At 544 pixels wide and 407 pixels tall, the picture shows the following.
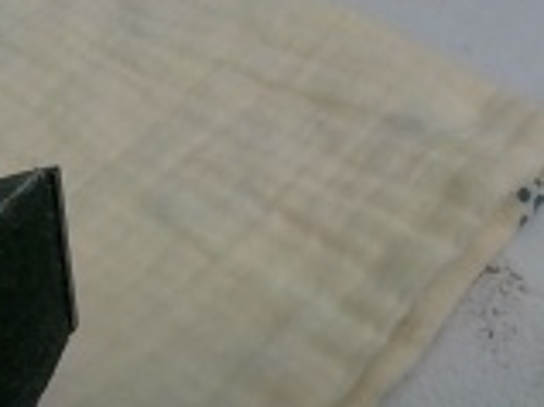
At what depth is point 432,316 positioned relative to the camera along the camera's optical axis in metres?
0.16

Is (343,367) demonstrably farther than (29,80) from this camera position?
No

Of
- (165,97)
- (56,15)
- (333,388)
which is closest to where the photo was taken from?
(333,388)

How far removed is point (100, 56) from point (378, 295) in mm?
103

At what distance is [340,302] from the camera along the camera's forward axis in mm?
159

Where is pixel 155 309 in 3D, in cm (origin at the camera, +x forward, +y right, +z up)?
(15.8, -2.4, -2.2)

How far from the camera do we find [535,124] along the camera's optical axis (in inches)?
7.43

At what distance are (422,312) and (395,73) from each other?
7.3 centimetres

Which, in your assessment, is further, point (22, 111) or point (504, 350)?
point (22, 111)

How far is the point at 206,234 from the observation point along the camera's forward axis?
0.17 meters

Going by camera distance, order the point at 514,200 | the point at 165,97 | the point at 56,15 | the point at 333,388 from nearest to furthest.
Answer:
1. the point at 333,388
2. the point at 514,200
3. the point at 165,97
4. the point at 56,15

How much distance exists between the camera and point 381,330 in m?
0.15

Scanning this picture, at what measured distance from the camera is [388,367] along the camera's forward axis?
0.15 meters

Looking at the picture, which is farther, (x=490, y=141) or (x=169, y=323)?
(x=490, y=141)

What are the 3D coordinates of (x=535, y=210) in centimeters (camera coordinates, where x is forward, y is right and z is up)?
(17.4, 6.2, -0.2)

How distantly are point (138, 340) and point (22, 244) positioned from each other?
6.7 cm

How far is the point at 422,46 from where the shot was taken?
0.21m

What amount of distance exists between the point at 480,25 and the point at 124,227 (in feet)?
0.39

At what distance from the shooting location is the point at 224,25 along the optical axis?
0.21m

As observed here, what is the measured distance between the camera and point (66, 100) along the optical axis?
0.641 feet

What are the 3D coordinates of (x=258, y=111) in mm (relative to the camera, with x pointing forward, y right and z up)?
(193, -3, 24)

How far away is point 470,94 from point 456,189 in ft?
0.11

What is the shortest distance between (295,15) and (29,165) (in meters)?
0.09
